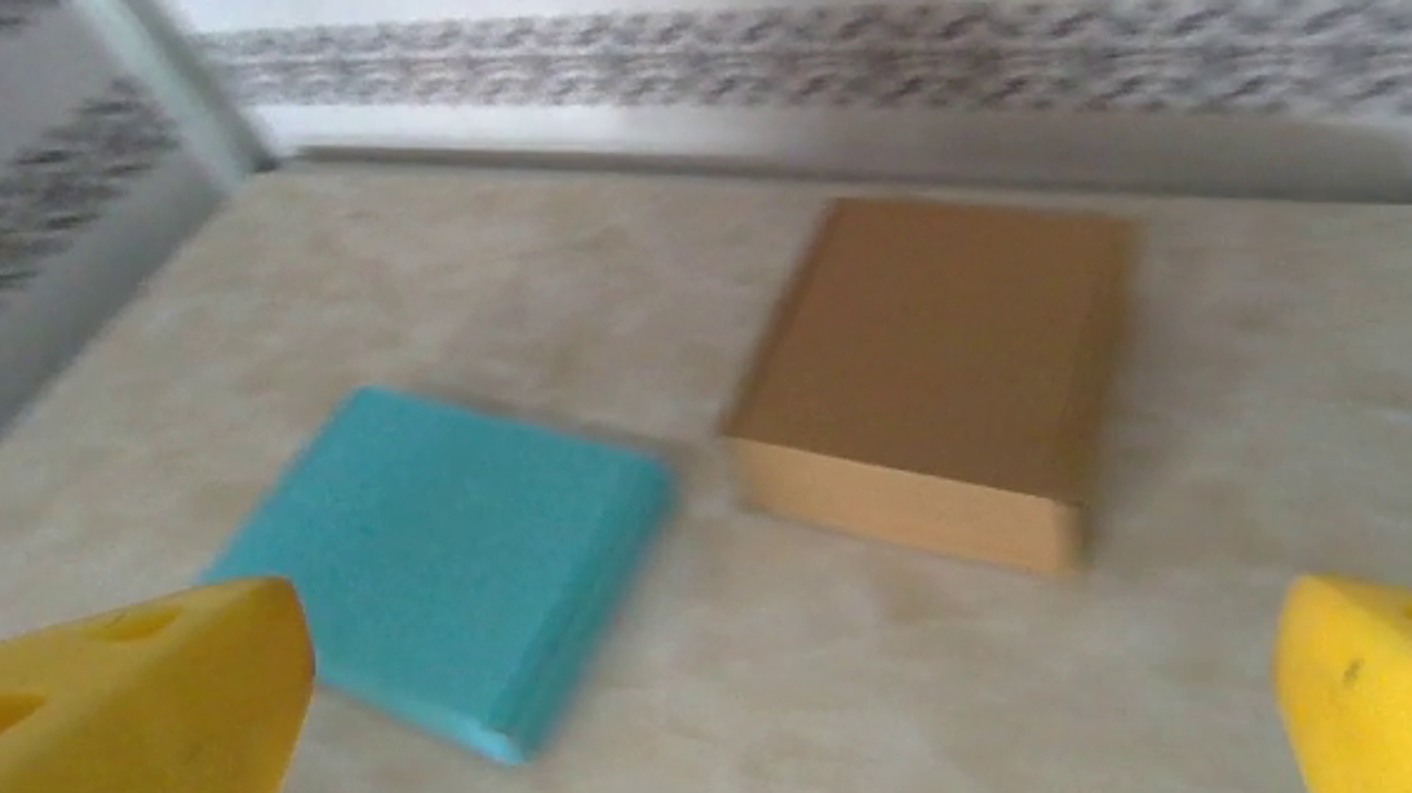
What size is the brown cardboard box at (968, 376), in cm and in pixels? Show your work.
Real size ≈ 15.1 cm
Endpoints: (764, 341), (1102, 399)
Apparent size = √((1102 - 764)² + (399 - 341)²) = 343 px
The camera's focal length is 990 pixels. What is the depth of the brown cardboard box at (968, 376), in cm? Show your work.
Distance = focal length · real size / apparent size = 990 · 15.1 / 343 = 43.6 cm
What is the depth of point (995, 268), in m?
0.46
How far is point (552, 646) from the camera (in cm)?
40.1
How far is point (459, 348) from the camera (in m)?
0.58
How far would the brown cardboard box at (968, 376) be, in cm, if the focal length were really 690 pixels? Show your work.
Distance = focal length · real size / apparent size = 690 · 15.1 / 343 = 30.4 cm
